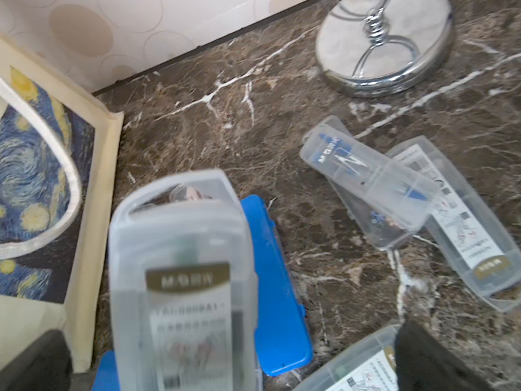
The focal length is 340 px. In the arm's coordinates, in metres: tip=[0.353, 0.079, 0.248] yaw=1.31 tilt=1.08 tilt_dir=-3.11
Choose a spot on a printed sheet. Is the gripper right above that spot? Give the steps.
Printed sheet: pixel (186, 302)
Where the gripper would land: (245, 346)
Offset right in the image ≈ -0.010 m
Offset up in the image ≈ 0.010 m
Image right, in the arm's axes = (cos(yaw), sin(yaw)) = (cos(1.31), sin(1.31)) = (0.258, 0.966)
Image up, in the arm's axes = (-sin(yaw), cos(yaw)) = (-0.966, 0.258)
Move = offset right × image right + offset up × image up = -0.010 × (0.258, 0.966) + 0.010 × (-0.966, 0.258) = (-0.012, -0.007) m
Goal = tip + move = (0.353, 0.079) + (-0.012, -0.007) = (0.341, 0.072) m
Length of the move = √((-0.012)² + (-0.007)²) = 0.014 m
Lined up (within 0.02 m)? 0.014 < 0.02, so yes
